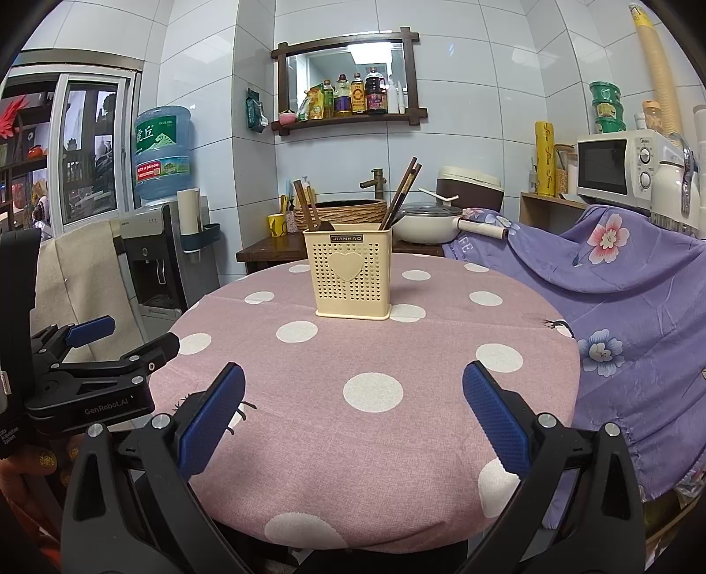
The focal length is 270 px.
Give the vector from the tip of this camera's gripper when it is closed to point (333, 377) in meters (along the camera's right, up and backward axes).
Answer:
(-0.025, -0.082, -0.203)

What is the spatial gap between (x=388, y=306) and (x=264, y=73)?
1.374m

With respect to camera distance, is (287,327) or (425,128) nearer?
(287,327)

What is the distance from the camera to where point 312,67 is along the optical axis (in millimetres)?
1111

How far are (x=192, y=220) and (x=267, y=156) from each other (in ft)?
1.880

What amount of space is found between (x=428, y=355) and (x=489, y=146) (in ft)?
4.049

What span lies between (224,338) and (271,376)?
15.0 centimetres

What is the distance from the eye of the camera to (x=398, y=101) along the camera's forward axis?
1047mm

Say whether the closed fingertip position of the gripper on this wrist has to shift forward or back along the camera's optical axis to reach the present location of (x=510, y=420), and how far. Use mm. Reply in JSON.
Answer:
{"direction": "back", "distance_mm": 63}

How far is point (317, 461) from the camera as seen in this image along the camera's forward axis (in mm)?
213

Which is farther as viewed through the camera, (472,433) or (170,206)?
(170,206)

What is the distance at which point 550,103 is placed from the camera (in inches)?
35.12

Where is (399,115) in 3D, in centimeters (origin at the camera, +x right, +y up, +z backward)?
(21.6, 78.2, -106.9)

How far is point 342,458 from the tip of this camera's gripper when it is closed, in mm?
153

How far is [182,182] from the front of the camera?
0.900 metres

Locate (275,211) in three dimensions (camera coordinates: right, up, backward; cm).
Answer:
(-40.5, 38.7, -135.4)

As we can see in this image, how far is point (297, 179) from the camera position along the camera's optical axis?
1335 mm

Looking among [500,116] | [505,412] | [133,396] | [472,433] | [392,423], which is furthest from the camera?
[500,116]

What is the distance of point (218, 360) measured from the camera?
36.8 centimetres

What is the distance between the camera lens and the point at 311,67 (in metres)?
1.113

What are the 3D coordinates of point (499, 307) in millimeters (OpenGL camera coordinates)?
(286, -44, -471)

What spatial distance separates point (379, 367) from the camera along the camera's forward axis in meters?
0.345

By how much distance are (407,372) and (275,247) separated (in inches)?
33.99

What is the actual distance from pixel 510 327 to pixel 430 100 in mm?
1200

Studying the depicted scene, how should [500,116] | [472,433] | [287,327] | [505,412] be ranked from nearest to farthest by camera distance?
1. [505,412]
2. [472,433]
3. [287,327]
4. [500,116]

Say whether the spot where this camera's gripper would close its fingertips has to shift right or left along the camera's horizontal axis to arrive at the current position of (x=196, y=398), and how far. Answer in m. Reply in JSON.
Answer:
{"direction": "left", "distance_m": 0.055}

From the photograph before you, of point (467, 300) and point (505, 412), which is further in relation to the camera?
point (467, 300)
